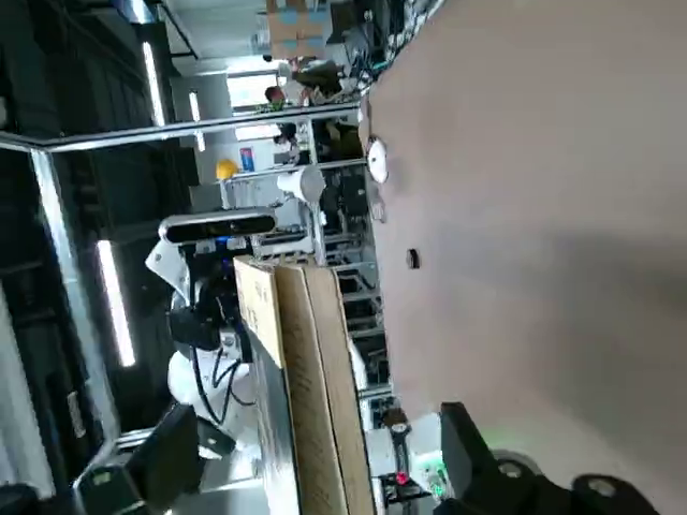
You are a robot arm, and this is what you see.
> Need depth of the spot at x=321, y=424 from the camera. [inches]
It's roughly 9.3 inches from the lens.
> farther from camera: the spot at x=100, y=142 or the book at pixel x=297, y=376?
Looks like the spot at x=100, y=142.
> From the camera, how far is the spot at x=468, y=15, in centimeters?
Around 65.2 centimeters.
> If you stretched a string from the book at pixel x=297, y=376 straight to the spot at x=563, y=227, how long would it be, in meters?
Roughly 0.405 meters.
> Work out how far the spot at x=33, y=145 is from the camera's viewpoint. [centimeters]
138.3 centimeters, roughly.
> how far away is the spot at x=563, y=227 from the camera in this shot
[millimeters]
The depth is 500 millimeters.
